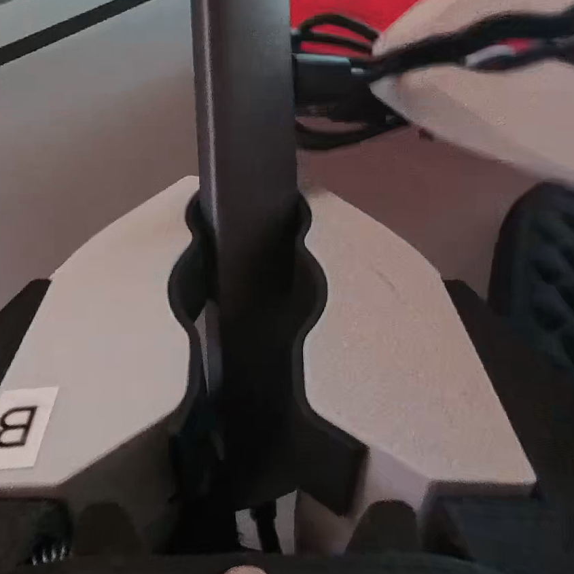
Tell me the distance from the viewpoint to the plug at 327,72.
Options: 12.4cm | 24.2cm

12.4cm

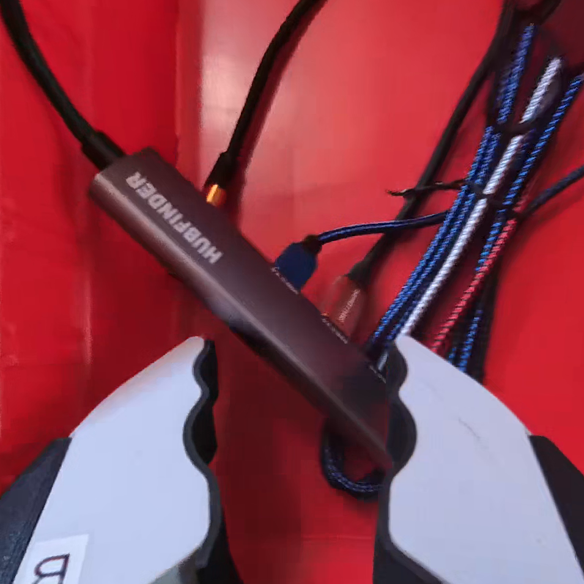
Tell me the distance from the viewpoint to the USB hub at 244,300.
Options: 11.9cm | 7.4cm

11.9cm

